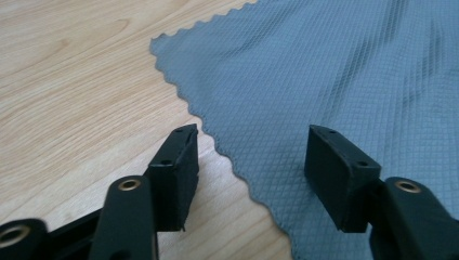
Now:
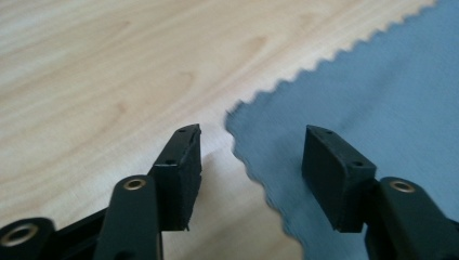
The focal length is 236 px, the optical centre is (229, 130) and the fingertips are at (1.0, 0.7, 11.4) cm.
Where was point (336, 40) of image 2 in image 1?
out of view
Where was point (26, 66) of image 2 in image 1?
out of view
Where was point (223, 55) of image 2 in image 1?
[155, 8]
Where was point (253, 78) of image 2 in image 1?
[180, 23]
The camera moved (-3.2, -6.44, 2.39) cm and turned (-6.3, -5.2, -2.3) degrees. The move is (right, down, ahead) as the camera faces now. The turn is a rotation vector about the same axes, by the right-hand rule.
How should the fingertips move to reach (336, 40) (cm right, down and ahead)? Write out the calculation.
Same point in image 1: out of view, so can't triangulate
Depth by eye ≈ 14.1 cm
Right of the camera = (x − centre x) × depth / focal length = (336 − 229) × 14.1 / 236 = 6.4 cm
Down from the camera = (y − centre y) × depth / focal length = (40 − 130) × 14.1 / 236 = -5.4 cm
From the fingertips = (right, down, depth) − fingertips = (6.4, -5.4, 14.1) − (1.0, 0.7, 11.4) = (5.4, -6.1, 2.7) cm
Is that point where the fingertips would close? no
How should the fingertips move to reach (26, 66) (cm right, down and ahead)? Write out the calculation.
Same point in image 1: out of view, so can't triangulate
Depth by eye ≈ 14.6 cm
Right of the camera = (x − centre x) × depth / focal length = (26 − 229) × 14.6 / 236 = -12.6 cm
Down from the camera = (y − centre y) × depth / focal length = (66 − 130) × 14.6 / 236 = -4.0 cm
From the fingertips = (right, down, depth) − fingertips = (-12.6, -4.0, 14.6) − (1.0, 0.7, 11.4) = (-13.6, -4.7, 3.2) cm
Is that point where the fingertips would close? no
